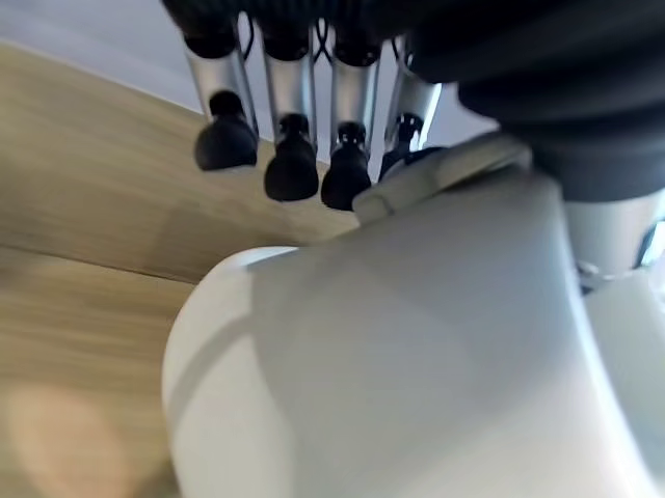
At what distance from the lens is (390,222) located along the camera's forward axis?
0.280 feet

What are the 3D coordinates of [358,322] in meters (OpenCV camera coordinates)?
(0.005, 0.015, 0.088)

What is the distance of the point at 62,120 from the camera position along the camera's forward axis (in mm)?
200

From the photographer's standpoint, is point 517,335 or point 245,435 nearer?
point 517,335

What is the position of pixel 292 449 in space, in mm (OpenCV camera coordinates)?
(-13, 49, 88)

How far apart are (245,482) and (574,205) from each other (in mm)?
110

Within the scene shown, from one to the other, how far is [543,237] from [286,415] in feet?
0.258

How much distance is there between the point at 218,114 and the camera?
0.361ft

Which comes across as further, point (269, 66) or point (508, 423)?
point (269, 66)

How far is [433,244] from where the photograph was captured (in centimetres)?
7.6

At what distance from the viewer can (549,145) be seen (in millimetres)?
58

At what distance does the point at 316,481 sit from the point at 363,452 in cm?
1.5

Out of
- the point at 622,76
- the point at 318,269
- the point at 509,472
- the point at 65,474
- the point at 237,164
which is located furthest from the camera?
the point at 65,474

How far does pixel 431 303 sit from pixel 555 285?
0.024 metres

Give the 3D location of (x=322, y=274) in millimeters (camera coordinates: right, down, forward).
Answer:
(-5, 2, 93)

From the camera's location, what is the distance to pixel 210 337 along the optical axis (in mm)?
120

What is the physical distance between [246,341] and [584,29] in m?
0.107

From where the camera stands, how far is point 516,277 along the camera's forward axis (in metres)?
0.066

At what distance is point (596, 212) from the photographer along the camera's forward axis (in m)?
0.065

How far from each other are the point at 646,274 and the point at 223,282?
12.8cm

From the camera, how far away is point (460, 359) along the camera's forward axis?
0.235 feet

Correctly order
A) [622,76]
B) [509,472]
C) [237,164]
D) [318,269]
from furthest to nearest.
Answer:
[237,164], [318,269], [509,472], [622,76]

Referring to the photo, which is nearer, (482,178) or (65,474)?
(482,178)
